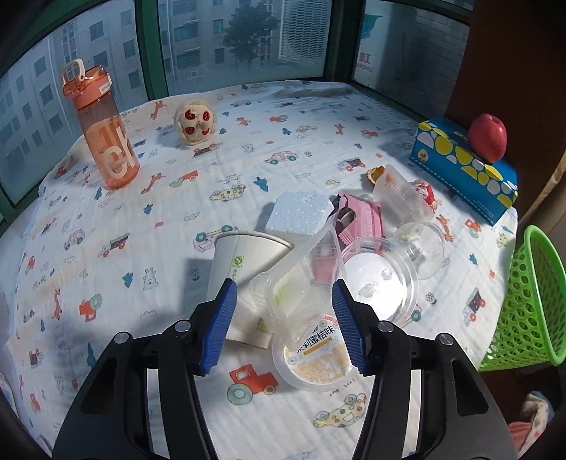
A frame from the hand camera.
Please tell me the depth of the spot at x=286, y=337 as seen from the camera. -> approx. 15.1 cm
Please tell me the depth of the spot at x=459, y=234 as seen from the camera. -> approx. 25.1 cm
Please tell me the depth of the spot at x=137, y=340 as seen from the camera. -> approx. 6.6 cm
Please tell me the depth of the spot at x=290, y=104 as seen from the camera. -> approx. 50.0 cm
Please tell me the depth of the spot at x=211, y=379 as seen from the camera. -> approx. 14.9 cm
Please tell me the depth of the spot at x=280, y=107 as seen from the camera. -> approx. 48.3 cm
